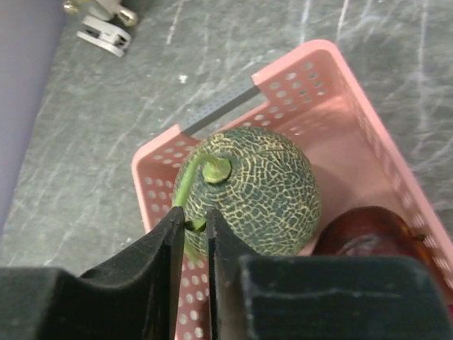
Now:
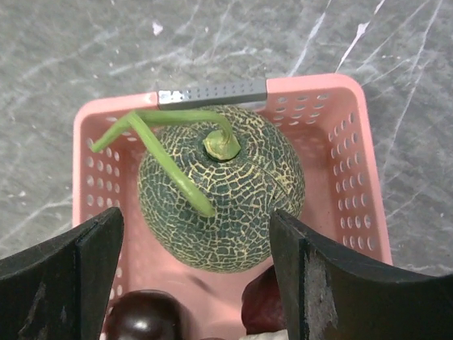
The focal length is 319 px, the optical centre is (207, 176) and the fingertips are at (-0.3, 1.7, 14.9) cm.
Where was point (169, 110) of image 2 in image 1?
[193, 132]
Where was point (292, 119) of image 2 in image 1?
[302, 97]
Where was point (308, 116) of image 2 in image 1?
[315, 88]
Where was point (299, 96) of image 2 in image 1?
[286, 75]
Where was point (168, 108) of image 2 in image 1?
[192, 130]
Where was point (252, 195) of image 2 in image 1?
[266, 172]
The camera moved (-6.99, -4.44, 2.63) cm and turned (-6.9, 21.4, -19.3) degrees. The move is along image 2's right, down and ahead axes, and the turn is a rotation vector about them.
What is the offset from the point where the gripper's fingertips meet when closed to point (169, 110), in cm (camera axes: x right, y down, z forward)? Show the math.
Match in image 1: (193, 132)
Lens distortion: small
With the camera's turn undone = (193, 132) rotated by (6.9, -21.4, 19.3) degrees = (91, 63)
Shift in x = 91 - 169 = -78 px
Pixels from centre = 91 - 207 = -116 px
Depth = (focal length * move right - pixels from centre * move ahead) / shift = (319 * (-6.99) - (-116) * 2.63) / (-78) = (-2229.81 - (-305.08)) / (-78) = -1924.73 / (-78) = 24.7 cm
Right of the camera = (x - centre x) * depth / focal length = (169 - 207) * 24.7 / 319 = -2.9 cm
Down from the camera = (y - centre y) * depth / focal length = (110 - 176) * 24.7 / 319 = -5.1 cm
From the fingertips = (right, down, depth) - fingertips = (-2.9, -5.1, 24.7) - (-0.3, 1.7, 14.9) = (-2.6, -6.8, 9.8) cm
Between the fingers? no
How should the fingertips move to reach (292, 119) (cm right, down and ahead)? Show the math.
Match in image 1: (302, 97)
Lens distortion: small
With the camera's turn undone = (302, 97) rotated by (6.9, -21.4, 19.3) degrees = (210, 76)
Shift in x = 210 - 292 = -82 px
Pixels from centre = 210 - 207 = 3 px
Depth = (focal length * move right - pixels from centre * move ahead) / shift = (319 * (-6.99) - 3 * 2.63) / (-82) = (-2229.81 - 7.89) / (-82) = -2237.7 / (-82) = 27.3 cm
Right of the camera = (x - centre x) * depth / focal length = (292 - 207) * 27.3 / 319 = 7.3 cm
Down from the camera = (y - centre y) * depth / focal length = (119 - 176) * 27.3 / 319 = -4.9 cm
From the fingertips = (right, down, depth) - fingertips = (7.3, -4.9, 27.3) - (-0.3, 1.7, 14.9) = (7.6, -6.6, 12.4) cm
Between the fingers? no
